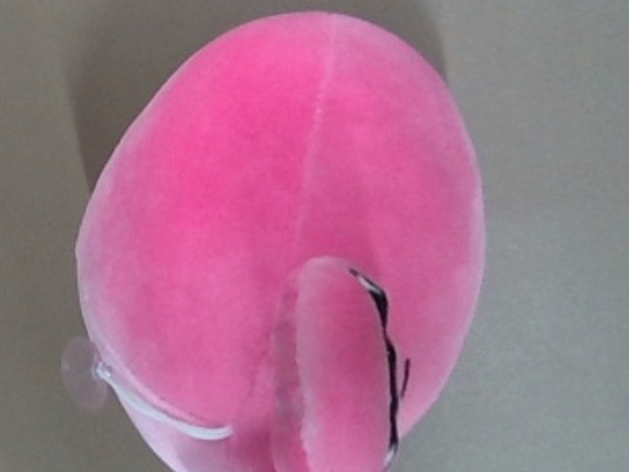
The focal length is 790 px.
Checking: how far is the spot at (489, 174) from my camera right now (centimetres)?
Answer: 35.0
Depth comparison between the spot at (489, 86) and the spot at (227, 64): which is farther?
Answer: spot at (489, 86)
Depth reading at the spot at (199, 39) (centimetres)?
Answer: 33.2
What distance separates the spot at (162, 45) from the camera (centimetres)?
Answer: 33.4
Estimate the real-world distance between the spot at (227, 64) and the spot at (427, 41). Give it in centimetres.
Answer: 11.0
